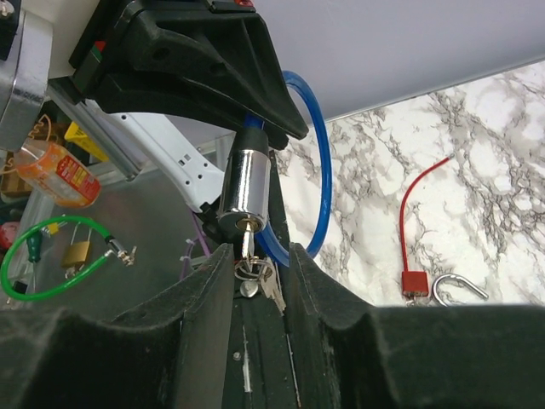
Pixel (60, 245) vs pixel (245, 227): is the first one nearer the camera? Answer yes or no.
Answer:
No.
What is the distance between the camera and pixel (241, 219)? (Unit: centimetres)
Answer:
16.3 centimeters.
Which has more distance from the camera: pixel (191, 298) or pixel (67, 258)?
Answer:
Pixel (67, 258).
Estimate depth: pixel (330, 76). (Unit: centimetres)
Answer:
67.7 centimeters.
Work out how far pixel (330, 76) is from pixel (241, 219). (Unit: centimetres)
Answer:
59.5 centimeters.
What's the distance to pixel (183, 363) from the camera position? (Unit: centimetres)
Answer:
6.2 centimeters.
